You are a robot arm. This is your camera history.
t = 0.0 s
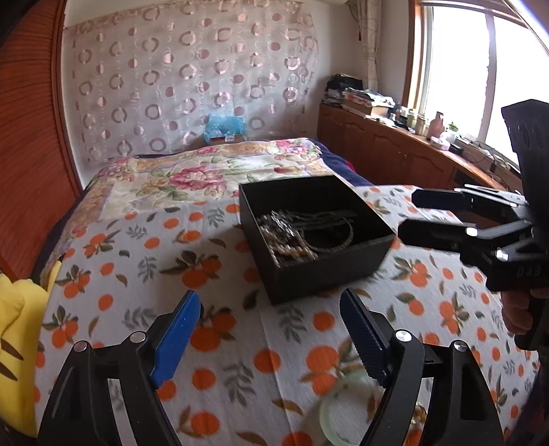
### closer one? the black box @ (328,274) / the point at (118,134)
the black box @ (328,274)

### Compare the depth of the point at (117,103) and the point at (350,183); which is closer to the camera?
the point at (350,183)

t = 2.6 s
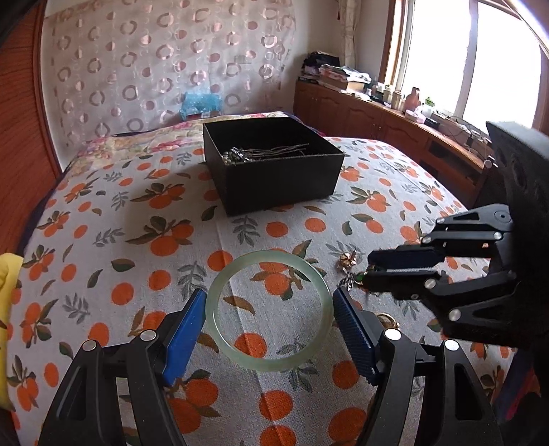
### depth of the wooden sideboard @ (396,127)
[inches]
46.5 in

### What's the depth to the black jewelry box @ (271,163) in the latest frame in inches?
7.4 in

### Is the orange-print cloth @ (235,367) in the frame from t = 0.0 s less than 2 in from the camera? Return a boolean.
false

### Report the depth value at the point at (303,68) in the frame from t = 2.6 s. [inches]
73.3 in

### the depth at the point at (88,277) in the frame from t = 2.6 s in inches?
5.4 in

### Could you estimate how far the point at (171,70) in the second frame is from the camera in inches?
55.2 in

